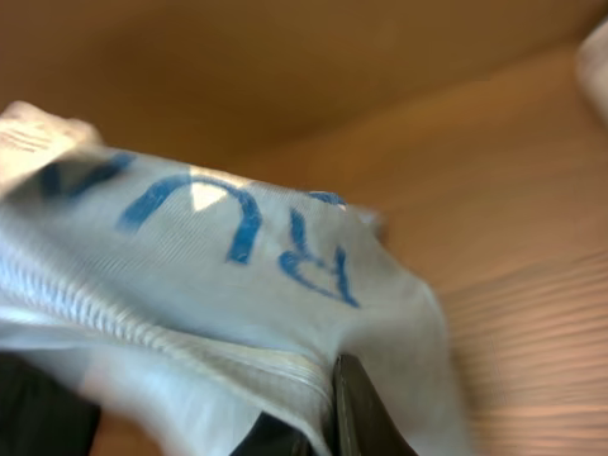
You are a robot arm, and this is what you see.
Is the point at (511, 93) less than 100cm from the camera?
Yes
Could you estimate how far the point at (75, 399) is from the camera in centimetres?
The point at (75, 399) sits 54.3cm from the camera.
Of the point at (419, 160) and the point at (464, 245), which lies nearer to the camera?
Checking the point at (419, 160) against the point at (464, 245), the one with less depth is the point at (464, 245).
How far is the point at (75, 399) located from the point at (419, 160) in centimetres?
The direct distance between the point at (75, 399) and the point at (419, 160) works out to 52.9cm.
What distance separates the point at (74, 77) from the camera in centimetres?
The point at (74, 77) lies at roughly 48.3cm from the camera.
What is the Euclidean distance between the point at (511, 93) and the point at (74, 77) in centimetres?
Going straight from the point at (511, 93) to the point at (74, 77) covers 50.0cm.
What depth would a depth sensor at the camera report for the point at (138, 82) in centimetres?
The camera is separated from the point at (138, 82) by 49.4cm.
what depth is the point at (199, 47) at
Measure in centimetres.
The point at (199, 47) lies at roughly 45.1cm from the camera.
